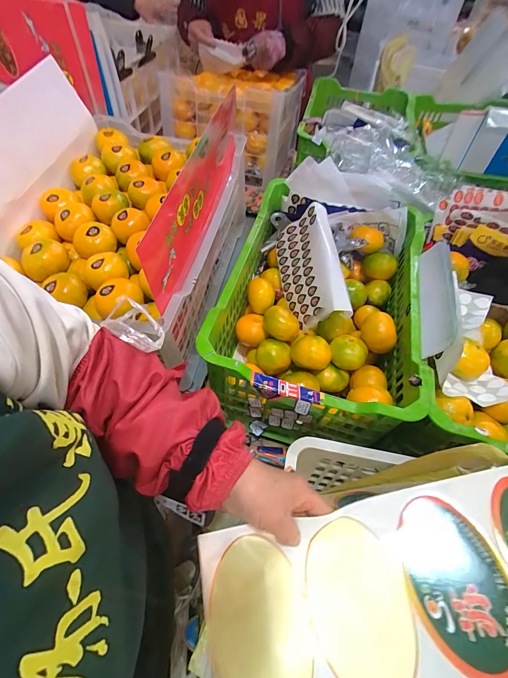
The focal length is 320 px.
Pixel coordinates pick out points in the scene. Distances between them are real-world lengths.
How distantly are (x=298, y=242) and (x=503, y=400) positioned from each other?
413mm

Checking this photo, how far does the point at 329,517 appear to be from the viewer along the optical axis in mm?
340

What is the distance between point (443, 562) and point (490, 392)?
0.27m

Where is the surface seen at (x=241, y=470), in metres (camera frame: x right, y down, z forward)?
(-0.011, 0.124, 0.304)

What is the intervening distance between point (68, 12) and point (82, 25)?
27mm

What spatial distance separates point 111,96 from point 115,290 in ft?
1.97

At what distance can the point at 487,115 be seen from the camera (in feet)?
2.35

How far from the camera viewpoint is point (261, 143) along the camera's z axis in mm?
915

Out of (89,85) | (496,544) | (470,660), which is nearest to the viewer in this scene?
(470,660)

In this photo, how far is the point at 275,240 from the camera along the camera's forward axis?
2.156ft

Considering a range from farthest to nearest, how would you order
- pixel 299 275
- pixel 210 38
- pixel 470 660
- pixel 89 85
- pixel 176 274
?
pixel 210 38
pixel 89 85
pixel 299 275
pixel 176 274
pixel 470 660

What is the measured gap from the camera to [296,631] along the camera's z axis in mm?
291

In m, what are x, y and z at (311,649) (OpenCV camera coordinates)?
(0.051, 0.273, 0.284)

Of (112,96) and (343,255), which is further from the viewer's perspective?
(112,96)

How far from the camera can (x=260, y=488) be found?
0.30 meters

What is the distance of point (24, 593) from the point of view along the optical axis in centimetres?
15.1

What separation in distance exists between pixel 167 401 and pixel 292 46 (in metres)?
1.30

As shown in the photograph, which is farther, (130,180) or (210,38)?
(210,38)

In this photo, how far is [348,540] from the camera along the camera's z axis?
12.96 inches

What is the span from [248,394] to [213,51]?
1.22 m

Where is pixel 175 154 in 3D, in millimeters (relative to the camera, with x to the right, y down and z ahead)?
(-165, -385, 674)

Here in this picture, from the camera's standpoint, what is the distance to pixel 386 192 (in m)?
0.66
